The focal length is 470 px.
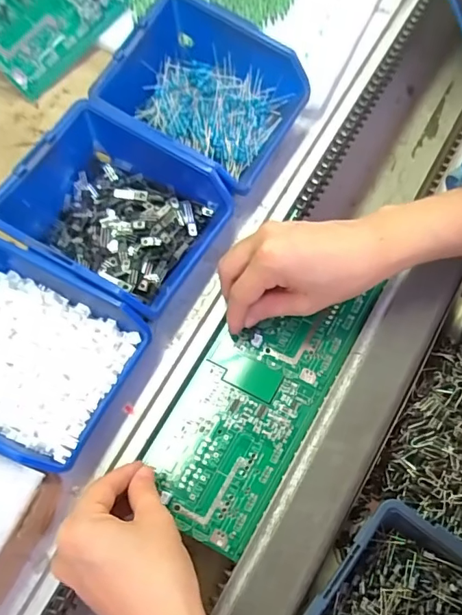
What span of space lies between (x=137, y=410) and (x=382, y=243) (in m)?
0.203

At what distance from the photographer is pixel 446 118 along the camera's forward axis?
56.4cm

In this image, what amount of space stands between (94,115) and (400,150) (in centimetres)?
33.3

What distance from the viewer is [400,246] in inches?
12.11

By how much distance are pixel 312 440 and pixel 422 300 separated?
138mm

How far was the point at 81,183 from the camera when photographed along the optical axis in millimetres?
403

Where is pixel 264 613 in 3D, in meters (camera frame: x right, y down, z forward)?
(0.021, 0.198, 0.273)

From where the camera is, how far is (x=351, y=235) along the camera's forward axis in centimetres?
31.6

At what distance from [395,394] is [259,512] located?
0.129m

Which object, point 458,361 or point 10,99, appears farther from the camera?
point 10,99

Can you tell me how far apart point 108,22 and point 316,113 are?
21.0cm

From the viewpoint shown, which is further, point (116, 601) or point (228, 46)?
point (228, 46)

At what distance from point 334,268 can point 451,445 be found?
168mm

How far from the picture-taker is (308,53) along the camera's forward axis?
44.4cm

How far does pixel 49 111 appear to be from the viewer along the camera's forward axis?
0.471 meters

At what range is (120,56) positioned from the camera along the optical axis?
0.404 m

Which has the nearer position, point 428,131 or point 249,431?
point 249,431

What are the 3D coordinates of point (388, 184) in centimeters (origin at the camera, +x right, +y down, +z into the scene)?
(17.5, -12.8, 53.4)

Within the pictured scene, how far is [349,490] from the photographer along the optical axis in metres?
0.301

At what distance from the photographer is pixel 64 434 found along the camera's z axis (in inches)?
12.22

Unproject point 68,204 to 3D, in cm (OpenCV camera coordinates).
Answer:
(-12.2, -7.3, 40.7)

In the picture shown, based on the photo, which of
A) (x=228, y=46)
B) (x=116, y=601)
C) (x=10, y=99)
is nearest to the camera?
(x=116, y=601)

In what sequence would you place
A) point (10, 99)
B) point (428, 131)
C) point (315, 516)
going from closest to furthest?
1. point (315, 516)
2. point (10, 99)
3. point (428, 131)
